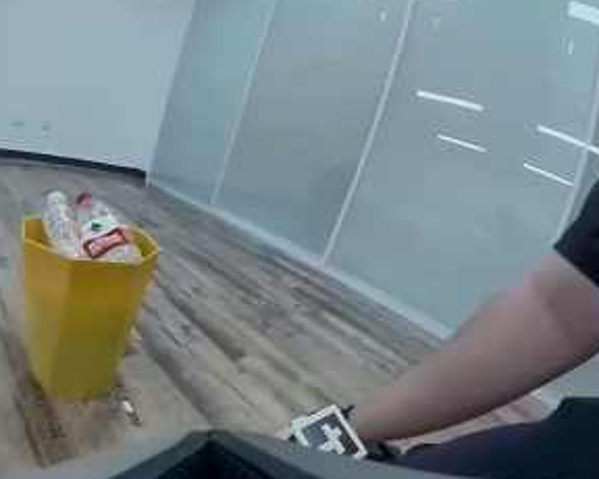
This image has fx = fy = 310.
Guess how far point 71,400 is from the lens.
About 0.400 metres.
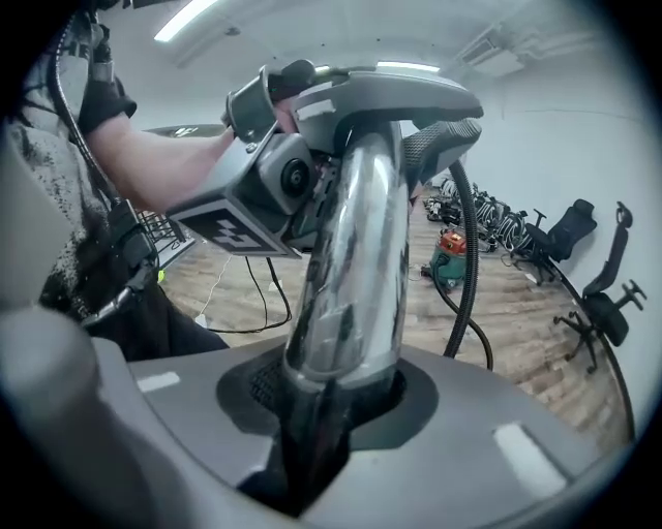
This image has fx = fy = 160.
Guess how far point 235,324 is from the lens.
About 1.059 metres.
